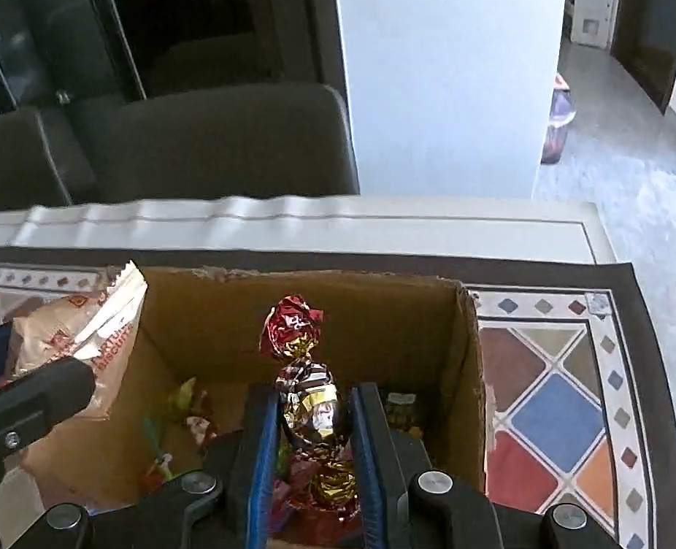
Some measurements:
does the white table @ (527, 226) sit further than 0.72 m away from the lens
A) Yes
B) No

B

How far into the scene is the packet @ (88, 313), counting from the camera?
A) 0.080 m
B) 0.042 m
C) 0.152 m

C

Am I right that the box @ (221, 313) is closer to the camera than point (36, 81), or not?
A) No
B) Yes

B

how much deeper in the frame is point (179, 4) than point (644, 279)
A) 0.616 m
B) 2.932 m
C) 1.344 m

C

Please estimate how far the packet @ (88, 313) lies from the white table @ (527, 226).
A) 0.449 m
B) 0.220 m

A

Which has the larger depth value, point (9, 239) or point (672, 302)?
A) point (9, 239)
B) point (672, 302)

B

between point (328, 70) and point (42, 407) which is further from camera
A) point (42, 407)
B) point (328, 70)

B

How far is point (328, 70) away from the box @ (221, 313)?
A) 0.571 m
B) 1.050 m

B

